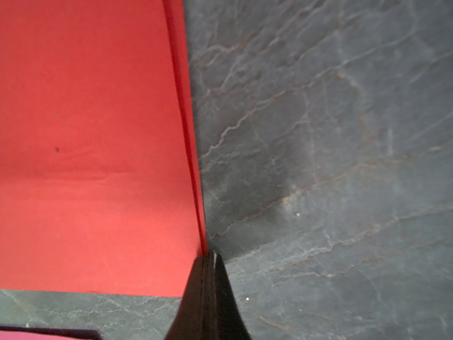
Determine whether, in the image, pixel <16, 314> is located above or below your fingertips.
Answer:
below
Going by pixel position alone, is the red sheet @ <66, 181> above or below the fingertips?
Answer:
above
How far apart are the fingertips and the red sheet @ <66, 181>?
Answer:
7.9cm
